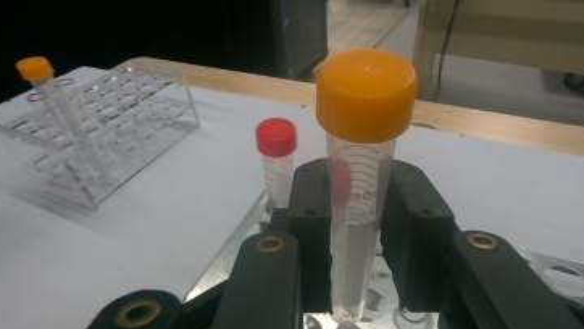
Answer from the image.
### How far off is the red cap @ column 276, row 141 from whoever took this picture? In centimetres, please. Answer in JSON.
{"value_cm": 17.5}

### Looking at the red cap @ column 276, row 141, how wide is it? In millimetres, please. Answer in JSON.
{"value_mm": 19}

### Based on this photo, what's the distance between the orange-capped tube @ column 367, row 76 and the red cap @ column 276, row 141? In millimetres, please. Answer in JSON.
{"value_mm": 115}

